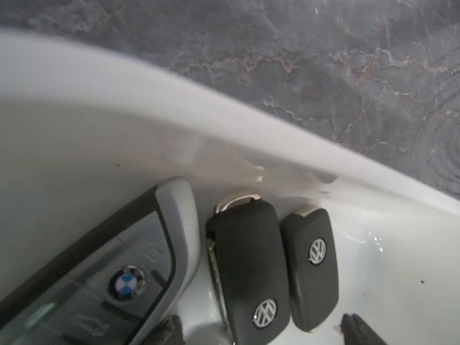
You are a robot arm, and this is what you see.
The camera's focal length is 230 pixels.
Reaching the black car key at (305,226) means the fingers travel 2.1 cm right, 2.3 cm up and 3.2 cm forward.
